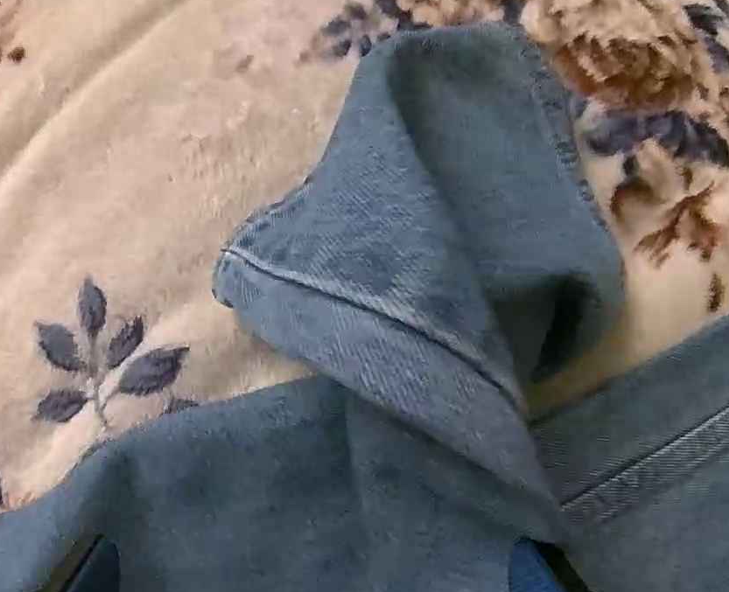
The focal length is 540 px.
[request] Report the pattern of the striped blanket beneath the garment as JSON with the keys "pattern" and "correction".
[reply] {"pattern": "floral", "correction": "The blanket is not striped; it has a pattern of flowers and leaves."}
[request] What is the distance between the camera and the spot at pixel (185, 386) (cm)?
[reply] ~16.0 cm
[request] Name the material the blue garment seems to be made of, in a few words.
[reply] Denim fabric
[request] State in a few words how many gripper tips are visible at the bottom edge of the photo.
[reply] Two gripper tips
